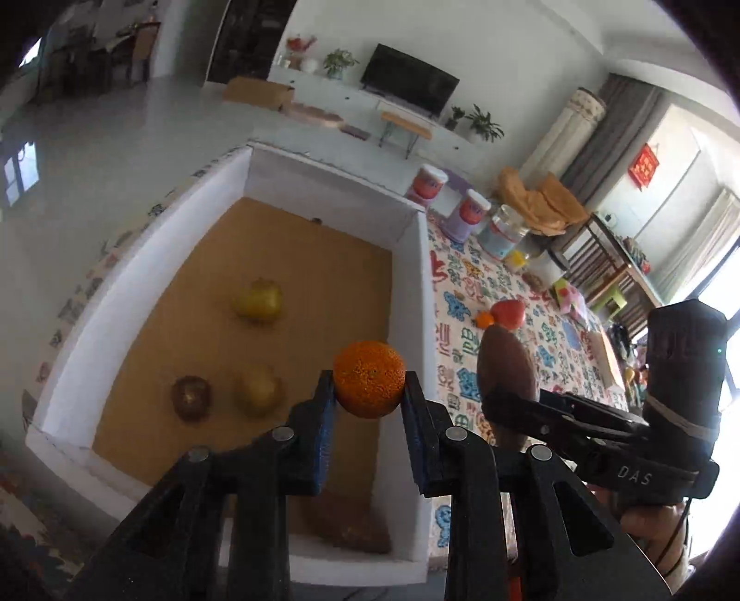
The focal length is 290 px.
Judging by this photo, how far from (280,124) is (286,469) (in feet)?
8.60

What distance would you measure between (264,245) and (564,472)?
0.42 meters

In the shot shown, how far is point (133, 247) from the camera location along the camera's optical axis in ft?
0.69

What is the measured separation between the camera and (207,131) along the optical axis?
1.61m

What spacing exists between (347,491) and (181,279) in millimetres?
314

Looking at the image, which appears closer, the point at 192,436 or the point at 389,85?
the point at 192,436

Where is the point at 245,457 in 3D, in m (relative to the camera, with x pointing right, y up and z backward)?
(-0.035, -0.044, -0.069)

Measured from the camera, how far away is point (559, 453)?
0.11 m

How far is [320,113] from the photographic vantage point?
224.4cm

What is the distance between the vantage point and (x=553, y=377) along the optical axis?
1.635 ft

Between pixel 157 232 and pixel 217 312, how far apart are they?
0.390 ft

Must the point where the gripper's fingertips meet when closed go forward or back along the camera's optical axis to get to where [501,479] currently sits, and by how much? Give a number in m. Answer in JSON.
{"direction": "back", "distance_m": 0.066}

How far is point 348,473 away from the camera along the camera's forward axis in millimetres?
259

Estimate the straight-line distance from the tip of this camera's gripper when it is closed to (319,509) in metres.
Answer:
0.17

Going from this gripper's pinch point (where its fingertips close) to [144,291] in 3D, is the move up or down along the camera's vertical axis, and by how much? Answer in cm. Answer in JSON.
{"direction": "up", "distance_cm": 5.0}

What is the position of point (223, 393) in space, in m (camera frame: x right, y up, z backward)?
(-0.146, -0.089, -0.256)

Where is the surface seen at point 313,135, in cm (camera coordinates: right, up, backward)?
(-43.8, 142.8, -205.6)

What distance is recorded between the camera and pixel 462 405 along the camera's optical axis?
0.37m

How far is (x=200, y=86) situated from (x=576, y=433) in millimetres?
3908

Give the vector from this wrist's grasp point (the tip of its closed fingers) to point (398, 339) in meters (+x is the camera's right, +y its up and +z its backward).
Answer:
(0.039, -0.006, -0.215)

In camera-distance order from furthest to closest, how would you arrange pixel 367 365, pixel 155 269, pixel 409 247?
pixel 409 247 > pixel 155 269 > pixel 367 365

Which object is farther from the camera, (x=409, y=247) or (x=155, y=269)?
(x=409, y=247)

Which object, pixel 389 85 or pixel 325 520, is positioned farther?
pixel 389 85

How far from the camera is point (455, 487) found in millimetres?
67

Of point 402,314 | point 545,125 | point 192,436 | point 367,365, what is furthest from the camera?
point 545,125

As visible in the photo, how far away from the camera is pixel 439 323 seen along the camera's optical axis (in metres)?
0.45

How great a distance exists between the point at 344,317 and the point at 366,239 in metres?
0.17
